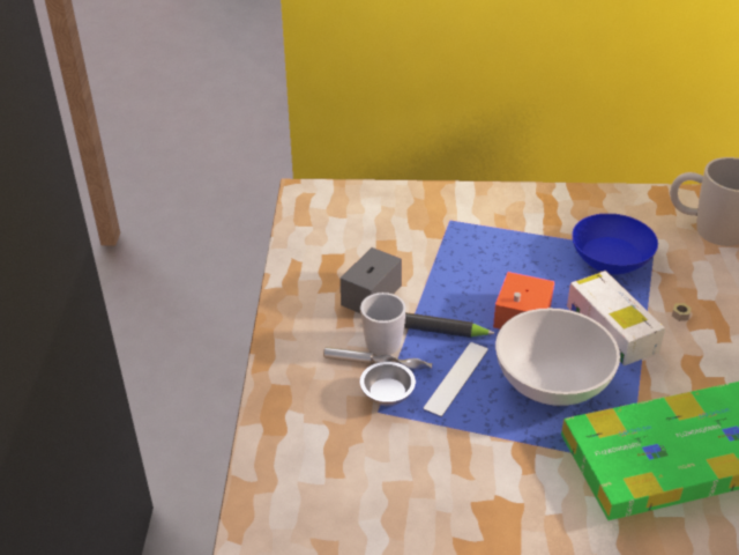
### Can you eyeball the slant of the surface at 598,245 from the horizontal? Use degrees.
0°

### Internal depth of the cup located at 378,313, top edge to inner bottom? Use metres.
0.048 m

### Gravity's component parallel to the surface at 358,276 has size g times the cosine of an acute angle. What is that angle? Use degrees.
90°

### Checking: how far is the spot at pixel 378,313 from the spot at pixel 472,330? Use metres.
0.108 m

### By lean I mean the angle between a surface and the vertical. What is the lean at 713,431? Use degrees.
90°

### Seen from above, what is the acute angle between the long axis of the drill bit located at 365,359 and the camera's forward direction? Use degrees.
79°

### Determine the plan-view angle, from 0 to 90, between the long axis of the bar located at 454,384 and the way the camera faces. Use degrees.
30°

